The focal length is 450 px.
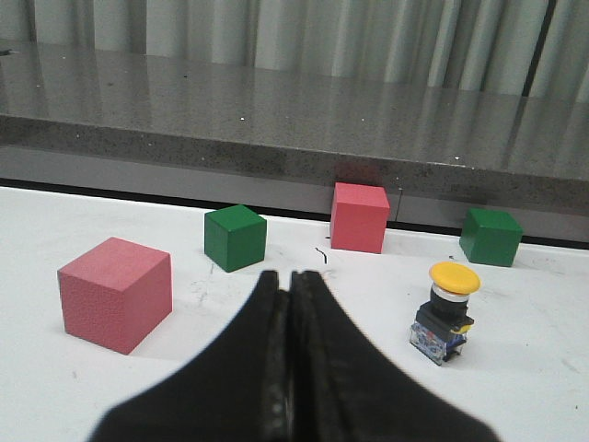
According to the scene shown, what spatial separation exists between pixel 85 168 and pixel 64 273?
286mm

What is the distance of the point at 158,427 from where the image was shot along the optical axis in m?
0.055

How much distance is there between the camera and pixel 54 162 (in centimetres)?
58.7

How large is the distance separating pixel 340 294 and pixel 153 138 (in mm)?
302

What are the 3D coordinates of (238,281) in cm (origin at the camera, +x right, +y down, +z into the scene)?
(-5.6, 8.0, 45.0)

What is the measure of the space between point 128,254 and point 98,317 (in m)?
0.052

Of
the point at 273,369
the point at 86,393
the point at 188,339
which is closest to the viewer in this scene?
the point at 273,369

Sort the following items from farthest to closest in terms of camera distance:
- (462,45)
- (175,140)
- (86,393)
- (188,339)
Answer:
(462,45) > (175,140) > (188,339) > (86,393)

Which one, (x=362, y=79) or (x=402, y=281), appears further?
(x=362, y=79)

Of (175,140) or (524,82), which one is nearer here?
(175,140)

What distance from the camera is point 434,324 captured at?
363mm

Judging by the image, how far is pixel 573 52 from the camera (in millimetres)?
1080

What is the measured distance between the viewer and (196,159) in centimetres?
57.1

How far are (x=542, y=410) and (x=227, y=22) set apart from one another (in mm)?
1023

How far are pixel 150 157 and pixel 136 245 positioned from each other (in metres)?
0.220

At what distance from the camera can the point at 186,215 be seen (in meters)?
0.568

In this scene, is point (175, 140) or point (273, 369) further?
point (175, 140)

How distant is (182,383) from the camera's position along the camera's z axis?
0.067m

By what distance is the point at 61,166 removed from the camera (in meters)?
0.589

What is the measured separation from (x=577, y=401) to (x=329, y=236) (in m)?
0.291

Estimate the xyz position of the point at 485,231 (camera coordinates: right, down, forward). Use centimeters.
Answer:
(21.4, 3.5, 51.0)

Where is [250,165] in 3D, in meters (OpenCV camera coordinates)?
(-0.056, -0.045, 0.569)

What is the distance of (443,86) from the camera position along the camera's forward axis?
114.3cm
